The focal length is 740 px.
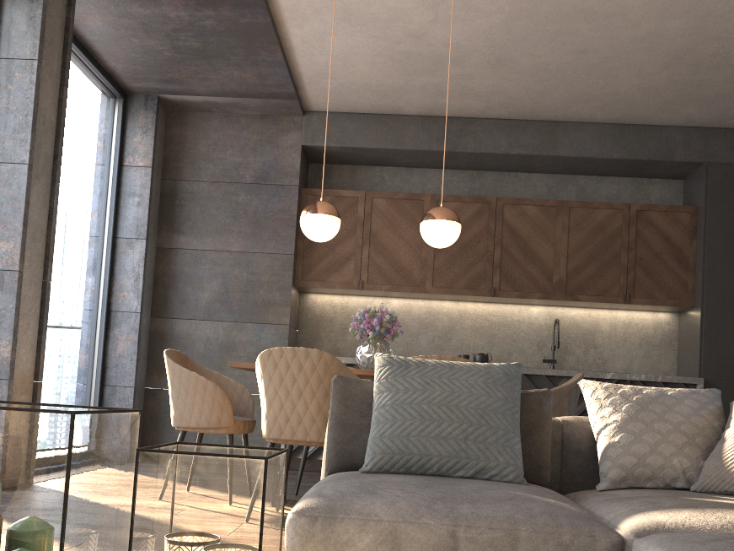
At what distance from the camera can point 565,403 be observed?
12.8ft

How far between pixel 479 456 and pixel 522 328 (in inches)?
177

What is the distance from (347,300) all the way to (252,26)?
101 inches

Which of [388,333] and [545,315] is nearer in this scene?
[388,333]

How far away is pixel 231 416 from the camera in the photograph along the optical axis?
3986 mm

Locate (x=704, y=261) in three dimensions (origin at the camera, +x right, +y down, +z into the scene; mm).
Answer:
(2785, -107, 6200)

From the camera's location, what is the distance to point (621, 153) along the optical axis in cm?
638

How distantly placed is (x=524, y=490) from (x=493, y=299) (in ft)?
14.6

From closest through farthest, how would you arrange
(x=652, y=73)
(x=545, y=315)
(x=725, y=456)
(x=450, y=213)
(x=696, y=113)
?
(x=725, y=456), (x=450, y=213), (x=652, y=73), (x=696, y=113), (x=545, y=315)

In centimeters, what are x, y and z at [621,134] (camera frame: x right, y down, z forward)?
(214, -117, 641)

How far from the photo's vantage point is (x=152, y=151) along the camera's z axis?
623cm

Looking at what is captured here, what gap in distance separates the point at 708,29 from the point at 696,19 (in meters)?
0.15

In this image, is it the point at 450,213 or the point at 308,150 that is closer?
the point at 450,213

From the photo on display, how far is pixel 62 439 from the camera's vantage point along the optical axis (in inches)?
28.8

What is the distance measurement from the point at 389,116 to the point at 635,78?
1999mm

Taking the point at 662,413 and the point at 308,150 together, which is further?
the point at 308,150

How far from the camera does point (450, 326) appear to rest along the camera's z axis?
6.69 m

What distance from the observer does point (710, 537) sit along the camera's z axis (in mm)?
1574

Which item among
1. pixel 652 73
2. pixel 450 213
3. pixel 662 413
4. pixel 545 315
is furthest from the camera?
pixel 545 315

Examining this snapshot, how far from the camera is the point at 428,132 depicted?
6497mm

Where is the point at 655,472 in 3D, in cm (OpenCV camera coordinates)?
(93, 64, 236)

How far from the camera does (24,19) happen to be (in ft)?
14.3

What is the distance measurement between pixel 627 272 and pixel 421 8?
2.91 m
